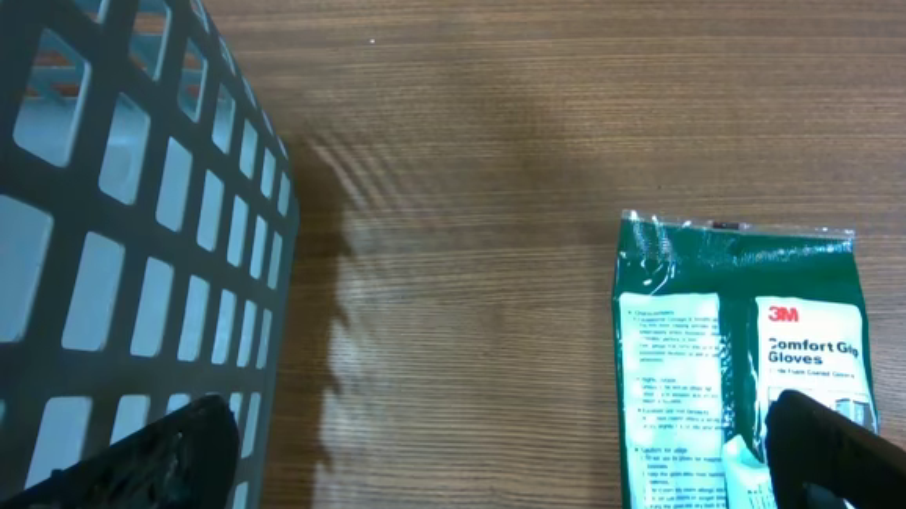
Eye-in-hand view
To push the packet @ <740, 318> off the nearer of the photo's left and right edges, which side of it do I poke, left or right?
Left
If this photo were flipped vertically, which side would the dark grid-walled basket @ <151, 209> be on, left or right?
Left
